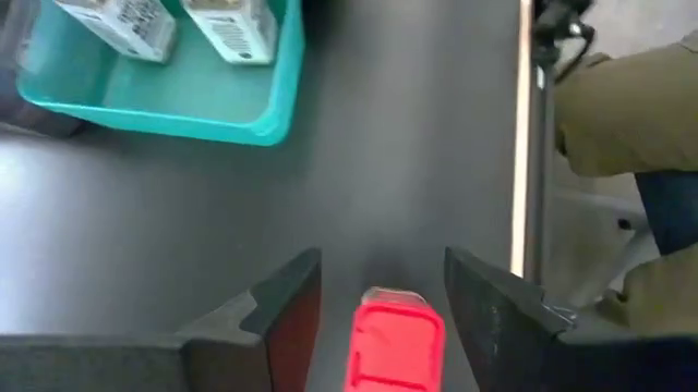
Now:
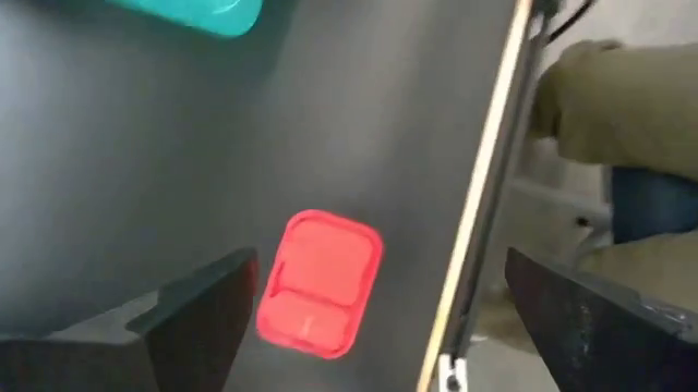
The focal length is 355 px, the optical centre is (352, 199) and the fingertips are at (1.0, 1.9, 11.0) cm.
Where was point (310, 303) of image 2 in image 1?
[389, 389]
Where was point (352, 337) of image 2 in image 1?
out of view
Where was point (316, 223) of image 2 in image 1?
[383, 313]
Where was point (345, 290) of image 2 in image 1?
[417, 372]
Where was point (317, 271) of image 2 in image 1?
[391, 359]
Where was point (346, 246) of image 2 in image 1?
[411, 331]
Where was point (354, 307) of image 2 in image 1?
[430, 386]
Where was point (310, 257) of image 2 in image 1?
[382, 346]
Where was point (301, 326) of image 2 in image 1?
out of view
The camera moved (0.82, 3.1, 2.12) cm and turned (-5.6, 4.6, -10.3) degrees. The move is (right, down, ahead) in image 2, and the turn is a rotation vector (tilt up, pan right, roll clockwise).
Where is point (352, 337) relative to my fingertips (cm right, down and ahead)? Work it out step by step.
In image 1: out of view, so can't triangulate
Depth ≈ 17.3 cm
Right of the camera = (x - centre x) * depth / focal length = (352 - 352) * 17.3 / 355 = 0.0 cm
Down from the camera = (y - centre y) * depth / focal length = (337 - 199) * 17.3 / 355 = 6.7 cm
Offset = (right, down, depth) - fingertips = (0.0, 6.7, 17.3) - (1.0, 1.9, 11.0) = (-1.0, 4.8, 6.3) cm
If I closed now, would that point be between the fingertips? no
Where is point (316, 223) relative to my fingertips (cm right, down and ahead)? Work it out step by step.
In image 1: (383, 313)
Lens distortion: small
With the camera's turn undone = (383, 313) rotated by (5.6, -4.6, 10.3) degrees = (337, 277)
Shift in y = 277 - 223 = 54 px
Pixels from centre = 277 - 199 = 78 px
Depth = (focal length * move down - pixels from centre * move ahead) / shift = (355 * 3.1 - 78 * 2.12) / 54 = (1100.5 - 165.36) / 54 = 935.14 / 54 = 17.3 cm
Right of the camera = (x - centre x) * depth / focal length = (316 - 352) * 17.3 / 355 = -1.8 cm
Down from the camera = (y - centre y) * depth / focal length = (223 - 199) * 17.3 / 355 = 1.2 cm
Offset = (right, down, depth) - fingertips = (-1.8, 1.2, 17.3) - (1.0, 1.9, 11.0) = (-2.8, -0.7, 6.3) cm
If I closed now, would that point be between the fingertips? no
